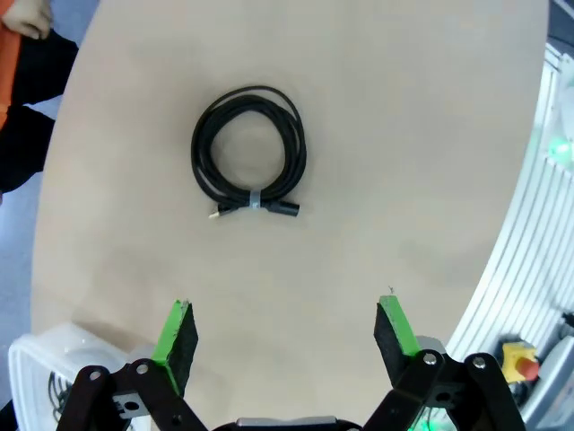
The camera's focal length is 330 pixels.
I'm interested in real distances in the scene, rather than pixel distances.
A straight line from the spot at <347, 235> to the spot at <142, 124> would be 27.2 cm long.
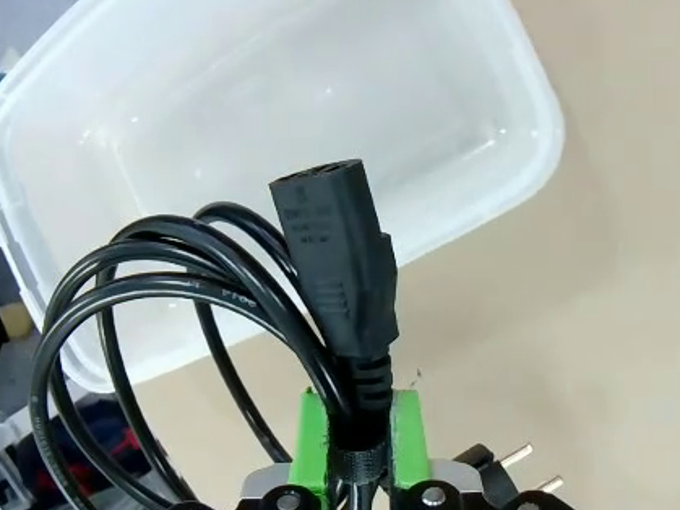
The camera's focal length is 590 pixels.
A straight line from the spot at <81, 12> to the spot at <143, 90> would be 10.6 cm long.
